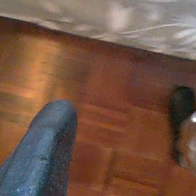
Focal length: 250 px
(1) How much distance separates the camera from the surface at x=51, y=49?
A: 44.5 cm B: 66.9 cm
Solution: B
(2) Depth-wise, which is further back, the surface at x=43, y=118 or the surface at x=92, y=144?
A: the surface at x=92, y=144 B: the surface at x=43, y=118
Solution: A
(3) what depth is the surface at x=92, y=108 at
A: 67.5 cm B: 32.3 cm C: 15.5 cm
Solution: A
(4) How far from the camera would you say the surface at x=114, y=22 is?
A: 31.7 cm B: 56.6 cm C: 17.7 cm D: 101.3 cm
Solution: A
(5) Which one is closer to the lens, the surface at x=176, y=40 or the surface at x=38, y=155, in this image?
A: the surface at x=38, y=155 B: the surface at x=176, y=40
Solution: A
(6) Can you measure the surface at x=38, y=155 to the surface at x=51, y=49?
A: 38.8 cm B: 62.9 cm C: 102.0 cm
Solution: B
(7) In the actual world, the surface at x=92, y=108 is how far from the surface at x=176, y=40?
A: 68.0 cm B: 124.5 cm C: 227.9 cm D: 37.1 cm
Solution: D
